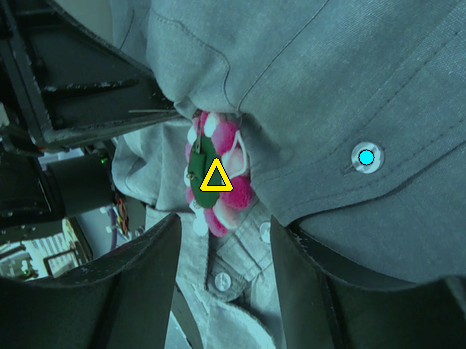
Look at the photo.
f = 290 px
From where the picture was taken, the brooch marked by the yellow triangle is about 14.2 cm away.
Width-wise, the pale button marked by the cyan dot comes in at 1.1 cm.
